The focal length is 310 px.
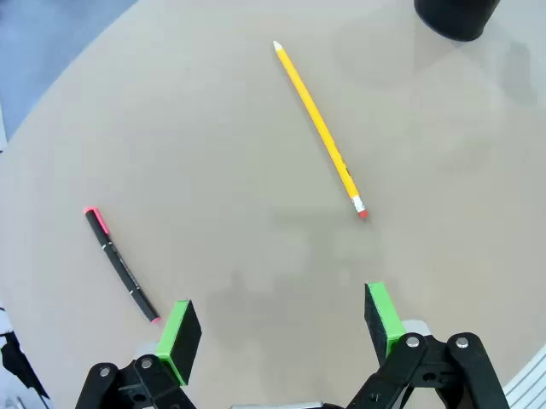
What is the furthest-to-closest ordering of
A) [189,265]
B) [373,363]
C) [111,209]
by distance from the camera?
[111,209] → [189,265] → [373,363]

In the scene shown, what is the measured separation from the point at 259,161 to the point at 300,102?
0.065 m

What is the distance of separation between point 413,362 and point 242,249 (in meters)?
0.193

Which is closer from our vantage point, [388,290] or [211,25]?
[388,290]

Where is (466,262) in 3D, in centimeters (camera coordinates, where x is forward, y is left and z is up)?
(22.7, -16.3, -4.3)

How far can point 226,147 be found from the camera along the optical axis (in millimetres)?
271

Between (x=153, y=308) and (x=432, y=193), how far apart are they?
0.879 feet

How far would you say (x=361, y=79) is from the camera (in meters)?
0.257

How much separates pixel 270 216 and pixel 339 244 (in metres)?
0.062

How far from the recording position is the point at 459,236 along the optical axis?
9.07 inches

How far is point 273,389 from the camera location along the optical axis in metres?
0.243

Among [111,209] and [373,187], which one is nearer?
[373,187]

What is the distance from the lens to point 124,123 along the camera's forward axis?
0.294 meters

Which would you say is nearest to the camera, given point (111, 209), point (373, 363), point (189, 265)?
point (373, 363)

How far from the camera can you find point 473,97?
238mm

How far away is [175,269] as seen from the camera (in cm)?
26.8

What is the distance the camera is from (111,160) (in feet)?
0.958

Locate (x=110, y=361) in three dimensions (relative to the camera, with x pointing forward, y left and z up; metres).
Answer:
(0.271, 0.176, -0.161)

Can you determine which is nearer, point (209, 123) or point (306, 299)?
point (306, 299)

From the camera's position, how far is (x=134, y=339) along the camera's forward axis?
0.268 m

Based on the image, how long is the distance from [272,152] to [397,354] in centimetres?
20.7

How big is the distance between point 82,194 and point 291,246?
23.4cm

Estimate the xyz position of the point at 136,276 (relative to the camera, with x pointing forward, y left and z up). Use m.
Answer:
(0.274, 0.133, -0.063)
